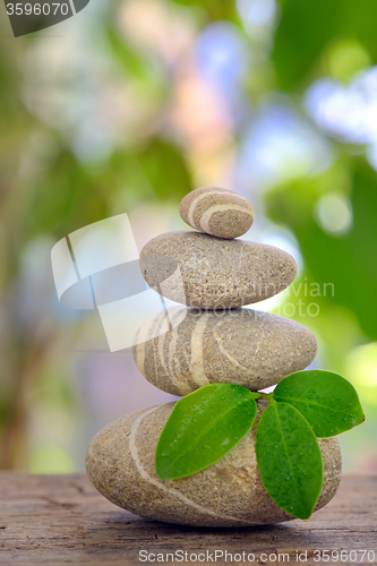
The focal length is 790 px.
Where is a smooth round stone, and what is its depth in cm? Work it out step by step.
Pixel: (193, 492)
Edges: (86, 463), (333, 495)
Size in the image = sqrt((333 - 86)**2 + (495 - 463)**2) = 249 px
Real size ~ 9.7 cm
Depth = focal length * real size / size in the image = 790 * 9.7 / 249 = 30.8 cm
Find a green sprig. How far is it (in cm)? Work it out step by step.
Pixel: (274, 431)
Edges: (159, 443), (362, 420)
Size in the image = sqrt((362 - 159)**2 + (443 - 420)**2) = 204 px
Real size ~ 7.7 cm
Depth = focal length * real size / size in the image = 790 * 7.7 / 204 = 29.8 cm
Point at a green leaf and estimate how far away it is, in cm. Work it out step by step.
Pixel: (289, 460)
Edges: (276, 403), (302, 517)
Size in the image = sqrt((302 - 276)**2 + (517 - 403)**2) = 117 px
Real size ~ 4.4 cm
Depth = focal length * real size / size in the image = 790 * 4.4 / 117 = 29.7 cm
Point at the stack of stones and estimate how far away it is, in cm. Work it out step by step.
Pixel: (206, 362)
Edges: (186, 523), (231, 193)
Size in the image = sqrt((231 - 186)**2 + (523 - 193)**2) = 333 px
Real size ~ 13.5 cm
Depth = focal length * real size / size in the image = 790 * 13.5 / 333 = 32.0 cm
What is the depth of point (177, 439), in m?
0.30
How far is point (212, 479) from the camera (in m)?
0.30
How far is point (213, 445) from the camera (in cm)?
29.6
